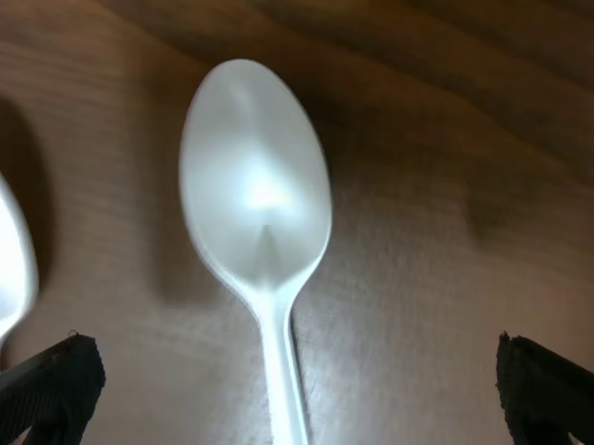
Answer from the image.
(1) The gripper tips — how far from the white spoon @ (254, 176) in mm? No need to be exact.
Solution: 45 mm
